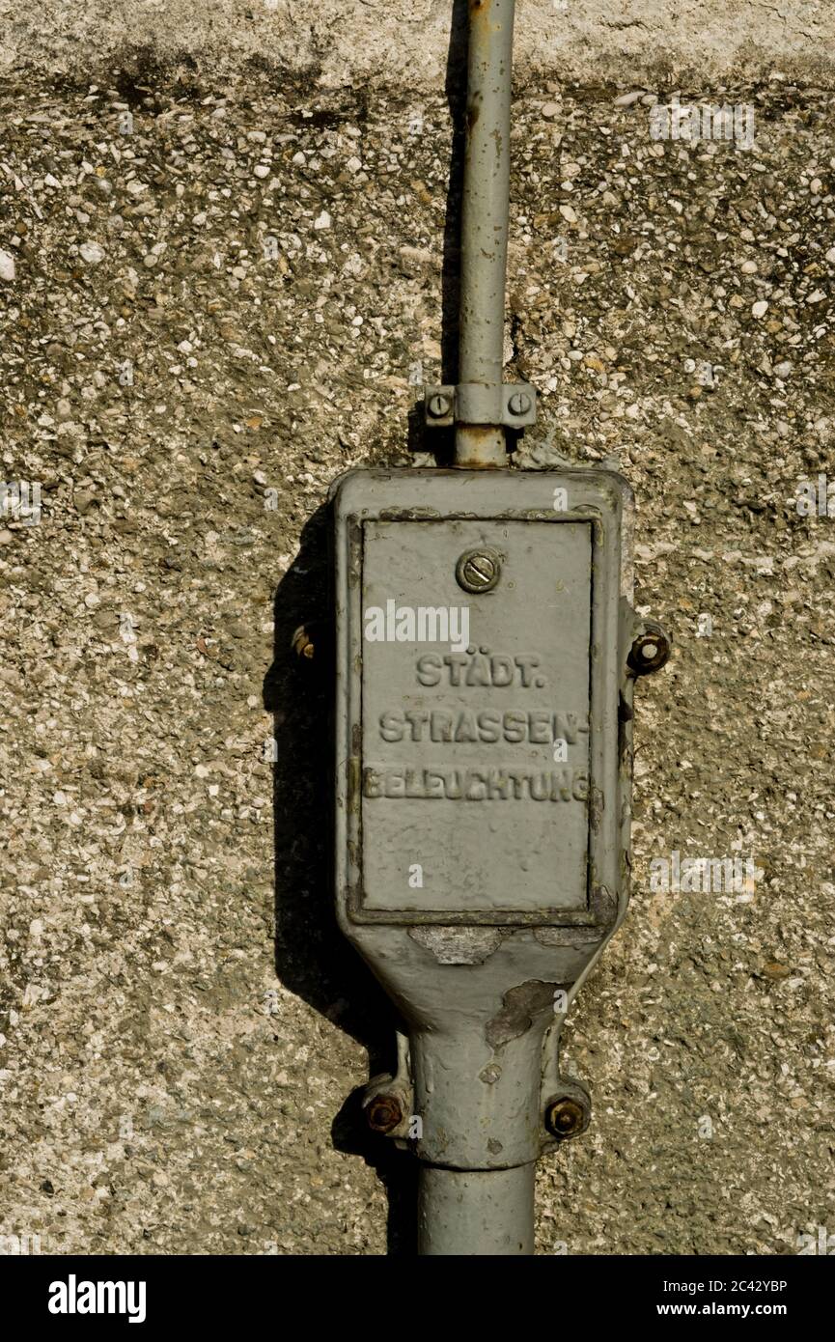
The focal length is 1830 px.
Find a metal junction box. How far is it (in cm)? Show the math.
Location: (482, 792)
Edges: (477, 1211), (487, 470)
Size in pixels = √((487 - 477)² + (1211 - 470)²) = 741 px
Real size ≈ 37.0 cm
Distance from the camera = focal length × real size / size in pixels = 1830 × 37.0 / 741 = 91.4 cm
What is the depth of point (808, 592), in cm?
100.3
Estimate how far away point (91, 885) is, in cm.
100.4
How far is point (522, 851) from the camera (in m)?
0.917
